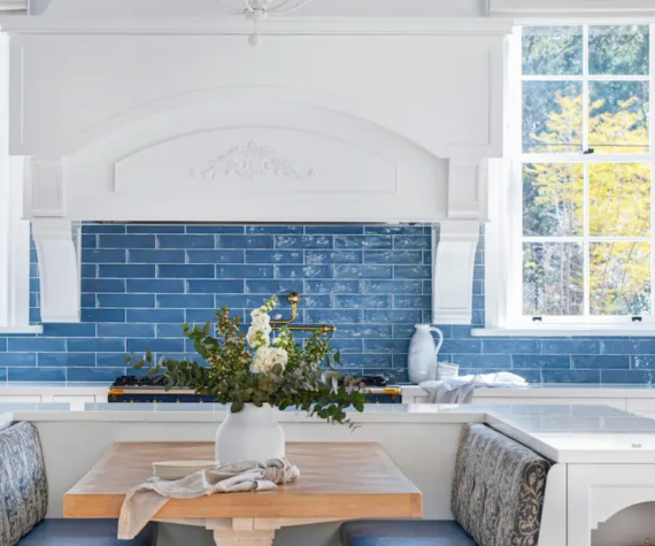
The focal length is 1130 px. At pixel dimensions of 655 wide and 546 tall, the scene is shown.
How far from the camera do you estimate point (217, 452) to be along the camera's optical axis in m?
3.21

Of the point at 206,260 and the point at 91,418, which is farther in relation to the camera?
the point at 206,260

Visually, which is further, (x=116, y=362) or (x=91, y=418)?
(x=116, y=362)

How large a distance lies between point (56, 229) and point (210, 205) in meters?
0.77

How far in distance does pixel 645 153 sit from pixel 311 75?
1.97 m

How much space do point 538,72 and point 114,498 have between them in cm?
400

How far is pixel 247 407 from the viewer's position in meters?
3.19

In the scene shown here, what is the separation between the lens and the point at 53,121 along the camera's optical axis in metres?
5.25

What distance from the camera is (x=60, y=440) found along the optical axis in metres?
4.01

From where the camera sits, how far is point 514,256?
6094 mm

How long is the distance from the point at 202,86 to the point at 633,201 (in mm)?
2431

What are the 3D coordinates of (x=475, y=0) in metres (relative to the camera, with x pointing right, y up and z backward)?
(0.76, 1.40, -5.91)

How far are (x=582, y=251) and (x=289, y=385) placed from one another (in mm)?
3326

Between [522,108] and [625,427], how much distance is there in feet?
9.40

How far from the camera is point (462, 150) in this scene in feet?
17.6

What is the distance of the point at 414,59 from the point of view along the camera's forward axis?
5.33 meters

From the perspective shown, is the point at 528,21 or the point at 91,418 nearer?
the point at 91,418

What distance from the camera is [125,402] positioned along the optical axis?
15.4 feet

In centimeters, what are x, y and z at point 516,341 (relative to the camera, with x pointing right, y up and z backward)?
(98, -36, -593)

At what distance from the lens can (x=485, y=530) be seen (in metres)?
3.49

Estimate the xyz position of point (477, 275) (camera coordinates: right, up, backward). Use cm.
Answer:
(79, -1, -599)
